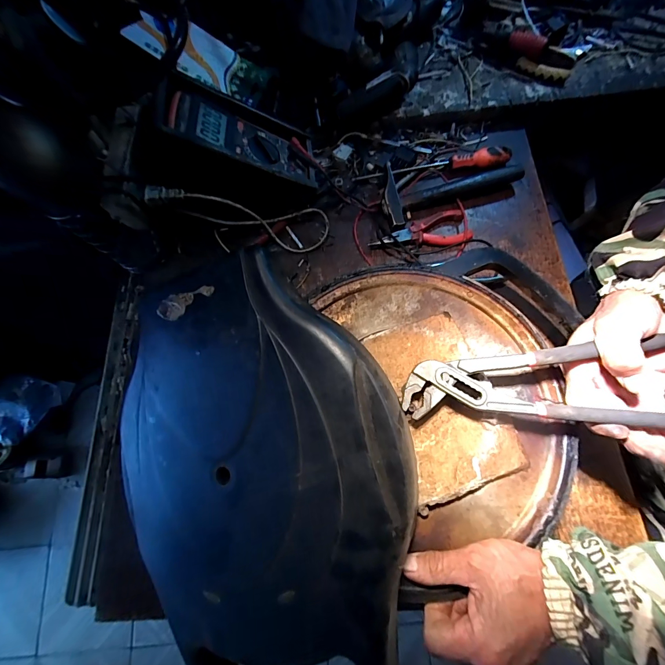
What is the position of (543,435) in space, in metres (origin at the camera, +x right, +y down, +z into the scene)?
(0.200, 0.098, 0.316)

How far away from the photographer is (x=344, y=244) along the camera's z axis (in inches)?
19.08

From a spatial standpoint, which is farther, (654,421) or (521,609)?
(654,421)

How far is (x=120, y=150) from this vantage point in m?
0.366

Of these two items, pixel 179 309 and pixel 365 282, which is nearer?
pixel 179 309

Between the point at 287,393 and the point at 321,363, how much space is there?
0.038m

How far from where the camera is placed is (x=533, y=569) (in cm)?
25.5

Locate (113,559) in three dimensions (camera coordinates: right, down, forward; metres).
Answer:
(-0.244, 0.253, 0.370)

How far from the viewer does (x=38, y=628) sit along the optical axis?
1.014m

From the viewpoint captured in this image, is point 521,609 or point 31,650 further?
point 31,650

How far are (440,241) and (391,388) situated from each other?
28.8 cm

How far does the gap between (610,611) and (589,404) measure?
158 mm

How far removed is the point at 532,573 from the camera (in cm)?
25.3

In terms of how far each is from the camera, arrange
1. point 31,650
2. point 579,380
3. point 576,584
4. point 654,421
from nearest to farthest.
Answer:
point 576,584
point 654,421
point 579,380
point 31,650

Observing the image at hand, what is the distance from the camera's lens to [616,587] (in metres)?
0.222

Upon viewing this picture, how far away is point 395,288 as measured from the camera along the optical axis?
36.5 cm

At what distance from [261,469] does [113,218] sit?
0.323 m

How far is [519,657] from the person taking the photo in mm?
239

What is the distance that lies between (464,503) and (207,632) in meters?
0.252

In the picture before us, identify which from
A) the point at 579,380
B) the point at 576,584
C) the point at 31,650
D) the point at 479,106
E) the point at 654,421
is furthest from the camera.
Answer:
the point at 31,650

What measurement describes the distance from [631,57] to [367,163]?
0.462 m

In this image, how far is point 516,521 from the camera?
0.297 m

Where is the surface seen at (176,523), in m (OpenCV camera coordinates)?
(-0.142, 0.174, 0.303)
